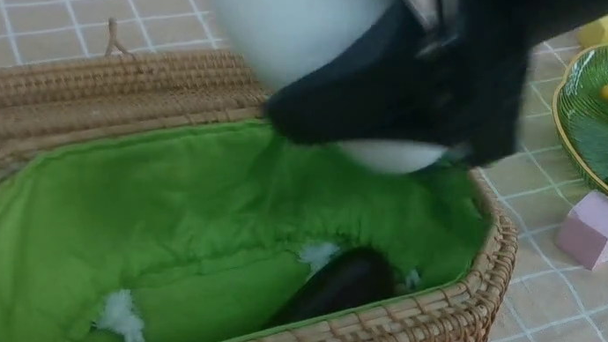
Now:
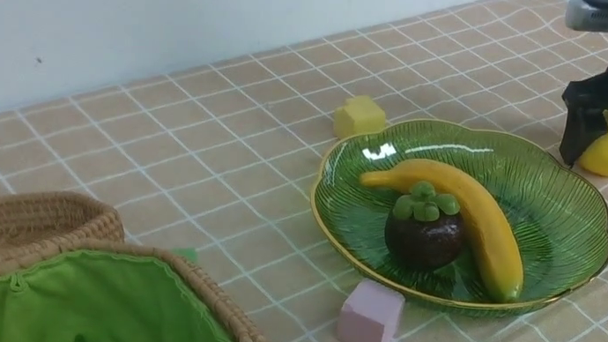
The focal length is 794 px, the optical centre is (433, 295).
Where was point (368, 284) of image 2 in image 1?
[597, 195]
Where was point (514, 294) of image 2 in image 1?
out of view
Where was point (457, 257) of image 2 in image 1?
out of view
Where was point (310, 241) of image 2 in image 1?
[541, 144]
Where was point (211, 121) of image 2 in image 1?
hidden
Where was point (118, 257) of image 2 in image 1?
hidden
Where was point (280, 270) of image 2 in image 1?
[507, 167]
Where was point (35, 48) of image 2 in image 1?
out of view
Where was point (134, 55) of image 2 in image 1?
out of view
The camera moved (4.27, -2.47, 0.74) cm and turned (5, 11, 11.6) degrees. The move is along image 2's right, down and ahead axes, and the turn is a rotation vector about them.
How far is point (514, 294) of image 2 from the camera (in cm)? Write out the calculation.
Same point in image 1: out of view, so can't triangulate
Estimated depth: about 61.8 cm
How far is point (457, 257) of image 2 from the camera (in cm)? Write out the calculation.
Same point in image 1: out of view, so can't triangulate
Estimated depth: about 63.7 cm
